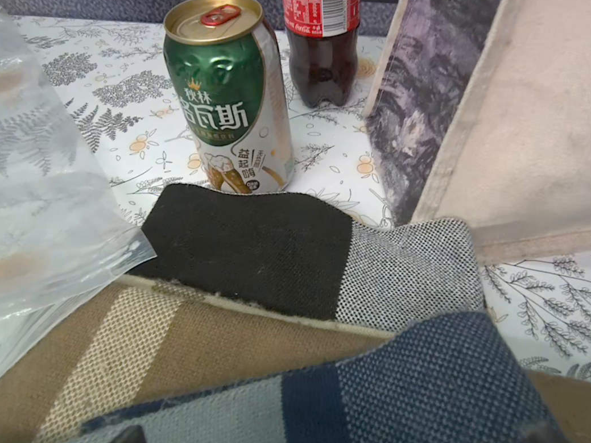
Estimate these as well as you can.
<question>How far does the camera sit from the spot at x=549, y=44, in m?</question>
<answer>Roughly 0.150 m</answer>
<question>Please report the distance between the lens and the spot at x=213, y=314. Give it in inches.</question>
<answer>Roughly 7.2 in</answer>
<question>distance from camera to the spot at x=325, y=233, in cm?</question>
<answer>Roughly 22.4 cm</answer>
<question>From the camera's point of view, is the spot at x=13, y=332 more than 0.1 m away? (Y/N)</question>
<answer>Y</answer>
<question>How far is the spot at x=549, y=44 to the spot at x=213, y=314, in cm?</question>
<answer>Roughly 18.3 cm</answer>
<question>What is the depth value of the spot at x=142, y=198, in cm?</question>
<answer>Roughly 30.4 cm</answer>
